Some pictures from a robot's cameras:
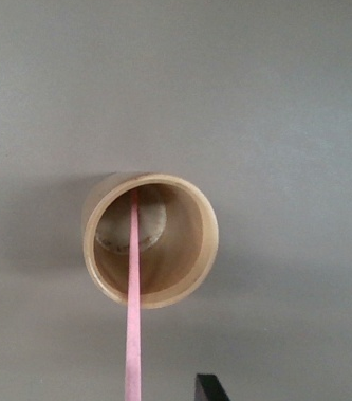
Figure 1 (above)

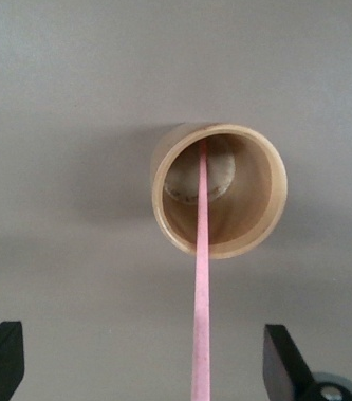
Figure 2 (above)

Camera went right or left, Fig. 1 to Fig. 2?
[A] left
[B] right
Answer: A
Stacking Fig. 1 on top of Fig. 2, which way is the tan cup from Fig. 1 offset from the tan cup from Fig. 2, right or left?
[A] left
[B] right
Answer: A
